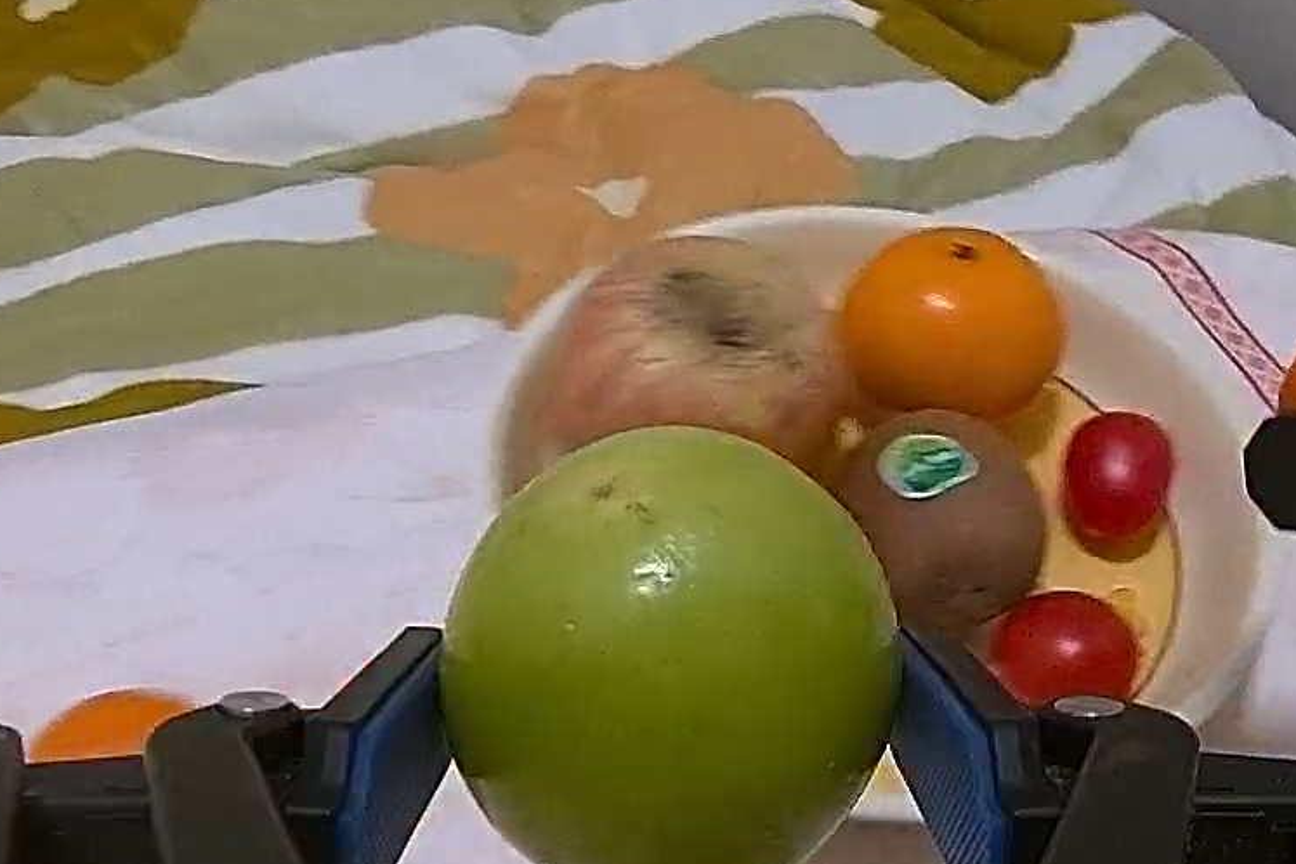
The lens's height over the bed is 0.26 m.
